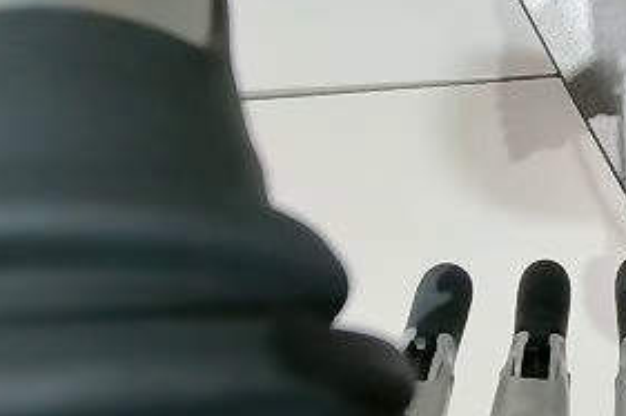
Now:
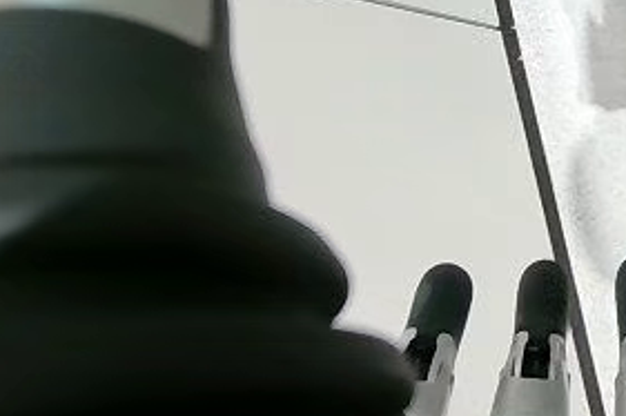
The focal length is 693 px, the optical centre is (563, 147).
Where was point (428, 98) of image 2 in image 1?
[540, 164]
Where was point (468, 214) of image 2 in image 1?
[605, 266]
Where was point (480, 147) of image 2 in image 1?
[588, 197]
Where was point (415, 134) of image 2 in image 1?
[545, 203]
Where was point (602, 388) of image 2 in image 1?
out of view
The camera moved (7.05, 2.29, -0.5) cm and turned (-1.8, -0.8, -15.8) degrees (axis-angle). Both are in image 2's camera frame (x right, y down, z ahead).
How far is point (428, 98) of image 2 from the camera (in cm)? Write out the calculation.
Same point in image 1: (540, 164)
Lens distortion: small
Corrected for the turn = (540, 164) rotated by (1.8, 0.8, 15.8) degrees = (549, 137)
Parallax in x = 549 − 428 = 121 px
Pixels from centre = 549 − 563 = -14 px
Depth = (focal length × move right − pixels from centre × move ahead) / parallax = (693 × 7.05 − (-14) × (-0.5)) / 121 = (4885.65 − 7) / 121 = 4878.65 / 121 = 40.3 cm
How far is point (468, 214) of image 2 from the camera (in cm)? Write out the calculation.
Same point in image 1: (605, 266)
Lens distortion: small
Corrected for the turn = (605, 266) rotated by (1.8, 0.8, 15.8) degrees = (583, 252)
Parallax in x = 583 − 468 = 115 px
Pixels from centre = 583 − 563 = 20 px
Depth = (focal length × move right − pixels from centre × move ahead) / parallax = (693 × 7.05 − 20 × (-0.5)) / 115 = (4885.65 − (-10)) / 115 = 4895.65 / 115 = 42.6 cm
